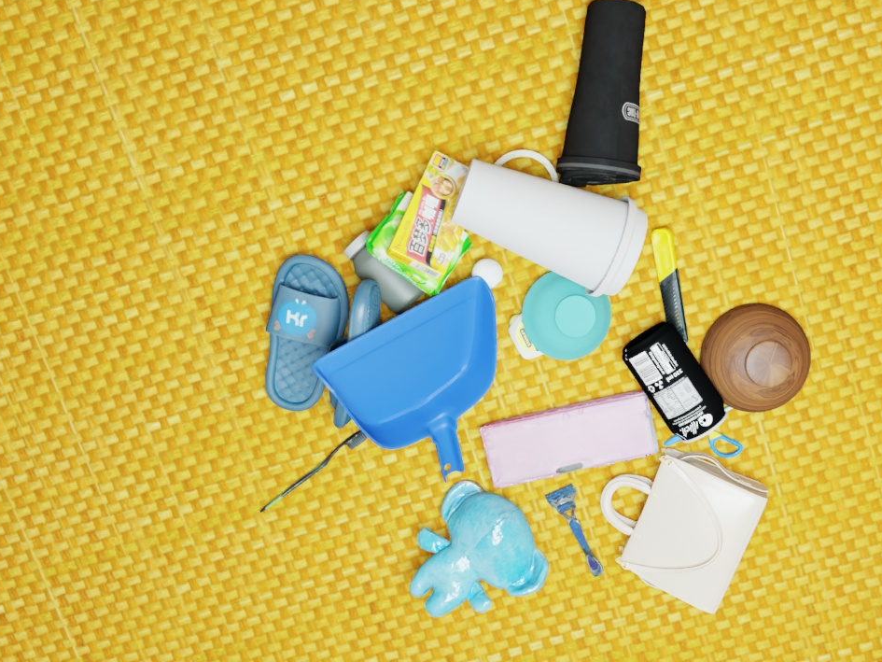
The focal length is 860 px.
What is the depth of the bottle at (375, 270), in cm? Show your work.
Edges: (352, 241), (412, 306)
True size across the line of sight ≈ 11.5 cm
Size in pixels = sqrt((412 - 352)^2 + (306 - 241)^2) = 88 px
Distance from the camera = focal length * true size / size in pixels = 860 * 11.5 / 88 = 112.4 cm
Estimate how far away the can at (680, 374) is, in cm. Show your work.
Edges: (642, 332), (707, 432)
True size across the line of sight ≈ 15.6 cm
Size in pixels = sqrt((707 - 642)^2 + (432 - 332)^2) = 119 px
Distance from the camera = focal length * true size / size in pixels = 860 * 15.6 / 119 = 112.7 cm
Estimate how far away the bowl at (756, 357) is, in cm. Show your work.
Edges: (699, 357), (811, 357)
True size across the line of sight ≈ 14.5 cm
Size in pixels = 811 - 699 = 112 px
Distance from the camera = focal length * true size / size in pixels = 860 * 14.5 / 112 = 111.3 cm
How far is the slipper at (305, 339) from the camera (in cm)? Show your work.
Edges: (318, 257), (291, 410)
True size across the line of sight ≈ 20.4 cm
Size in pixels = sqrt((318 - 291)^2 + (410 - 257)^2) = 155 px
Distance from the camera = focal length * true size / size in pixels = 860 * 20.4 / 155 = 113.2 cm
